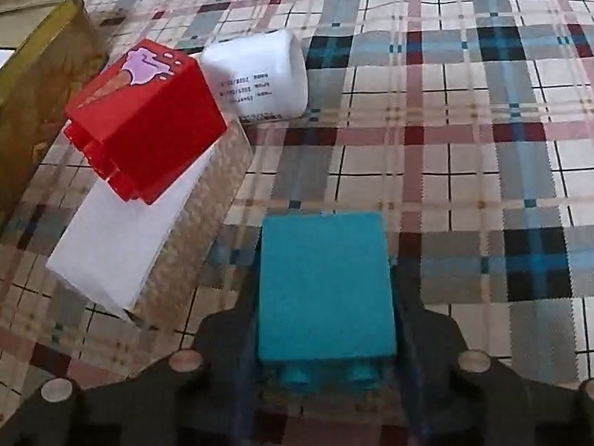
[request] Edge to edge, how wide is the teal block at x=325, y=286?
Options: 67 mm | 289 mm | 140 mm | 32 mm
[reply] 32 mm
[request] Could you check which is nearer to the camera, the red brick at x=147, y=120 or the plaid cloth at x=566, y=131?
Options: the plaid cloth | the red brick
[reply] the red brick
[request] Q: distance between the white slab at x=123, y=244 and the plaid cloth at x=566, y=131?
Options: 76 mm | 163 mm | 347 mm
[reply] 163 mm
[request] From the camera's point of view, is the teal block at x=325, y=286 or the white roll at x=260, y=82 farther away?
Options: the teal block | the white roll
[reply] the white roll
